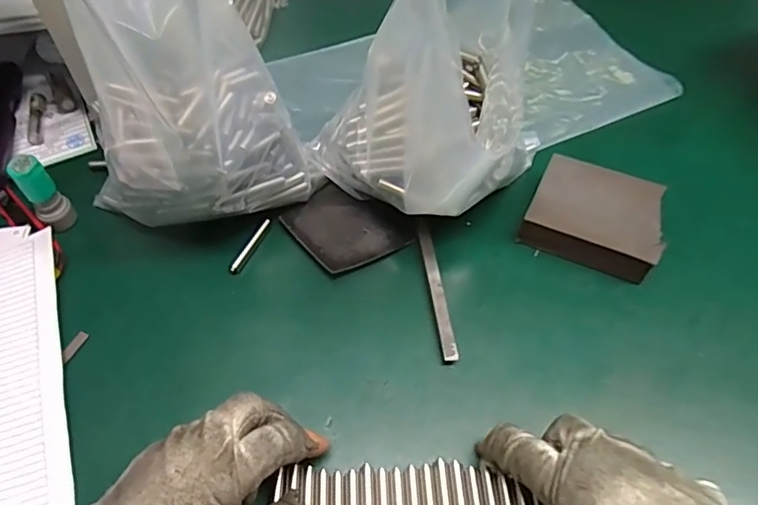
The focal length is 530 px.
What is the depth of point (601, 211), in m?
0.349
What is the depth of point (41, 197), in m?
0.371
